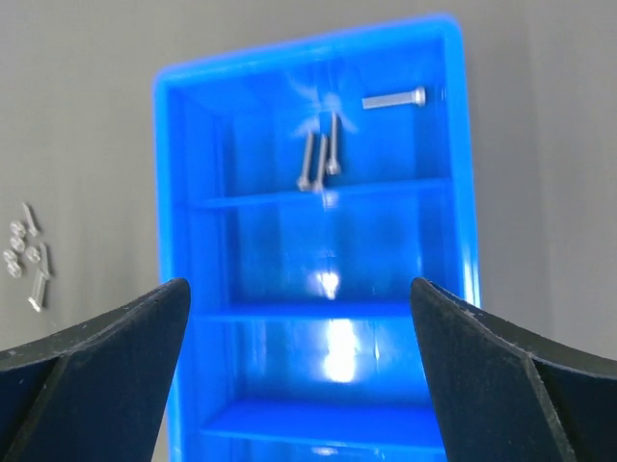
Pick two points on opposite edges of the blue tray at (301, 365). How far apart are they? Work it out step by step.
Actual span ≈ 19.7 cm
Opposite edges: (161, 252), (476, 236)
Span in pixels = √((476 − 161)² + (252 − 236)²) = 315 px
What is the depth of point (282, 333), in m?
0.315
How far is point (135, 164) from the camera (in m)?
0.360
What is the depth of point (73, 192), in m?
0.378
